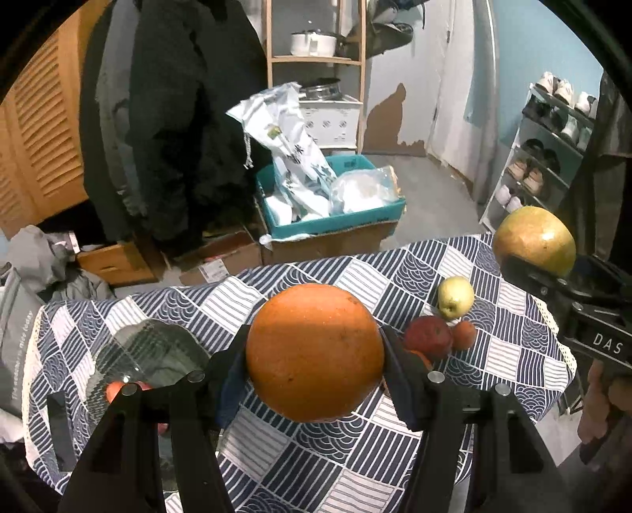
**Quick sanity check: the yellow apple at [455, 297] more than 200 mm out from the camera? Return a boolean.**
true

**How far is the table at [348, 466] from where the picture was taken? In mm, please.**
211 mm

**Please tell me the depth of the small tangerine at [464, 334] as seen from the camera. In mm, please.**
308 mm

**Need depth of the red apple at [427, 337] from the camera. In mm, please.**
290 mm

